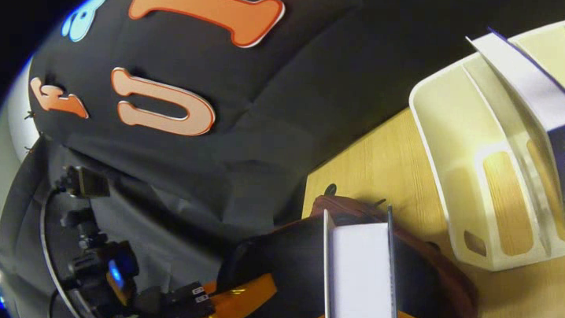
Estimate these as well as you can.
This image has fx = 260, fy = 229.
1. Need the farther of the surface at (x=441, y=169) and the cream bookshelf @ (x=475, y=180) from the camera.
The cream bookshelf @ (x=475, y=180).
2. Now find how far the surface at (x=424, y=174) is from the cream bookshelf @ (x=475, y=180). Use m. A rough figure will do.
0.13 m.
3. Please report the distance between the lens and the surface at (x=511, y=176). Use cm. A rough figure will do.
25 cm.
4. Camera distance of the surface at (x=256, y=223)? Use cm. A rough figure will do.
83 cm.
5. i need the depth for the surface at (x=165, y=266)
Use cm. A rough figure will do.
71 cm.
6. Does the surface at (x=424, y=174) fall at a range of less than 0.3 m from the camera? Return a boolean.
False
